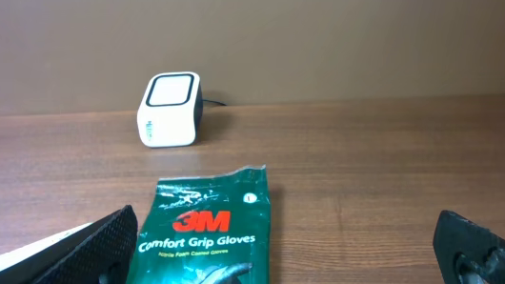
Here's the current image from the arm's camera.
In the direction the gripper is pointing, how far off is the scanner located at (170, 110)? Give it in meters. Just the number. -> 0.365
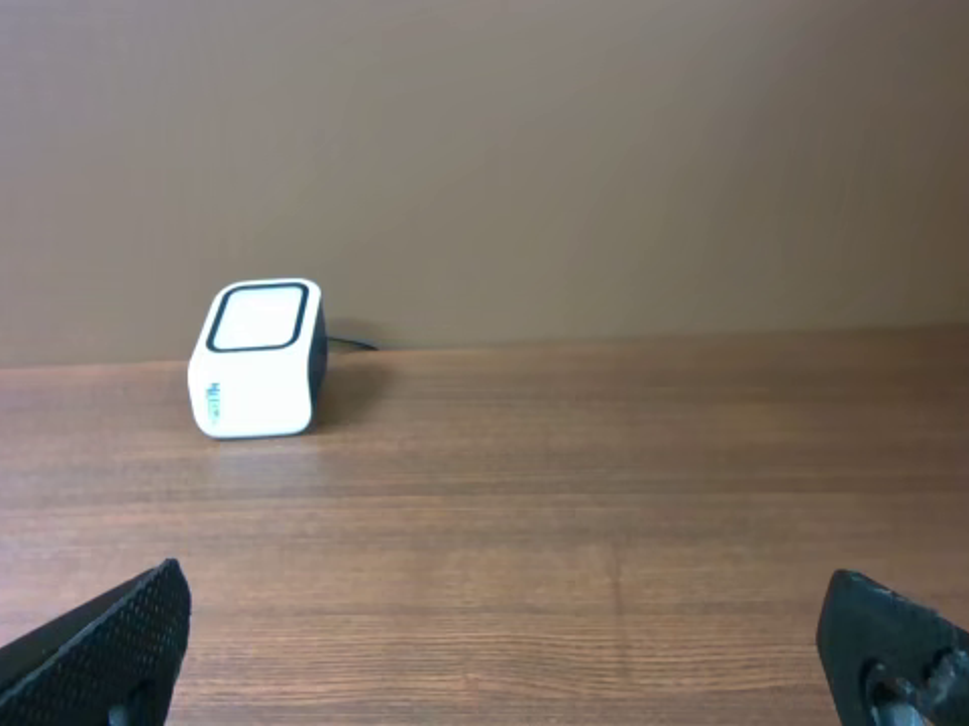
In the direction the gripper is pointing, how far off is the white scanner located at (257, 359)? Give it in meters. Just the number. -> 0.364
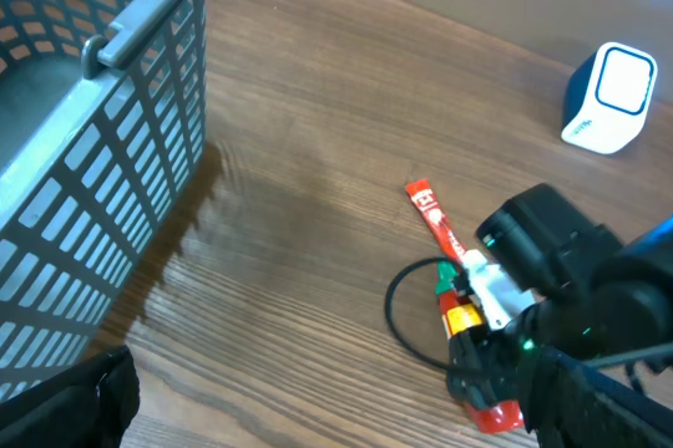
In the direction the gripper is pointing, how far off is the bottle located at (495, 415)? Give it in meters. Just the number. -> 0.184
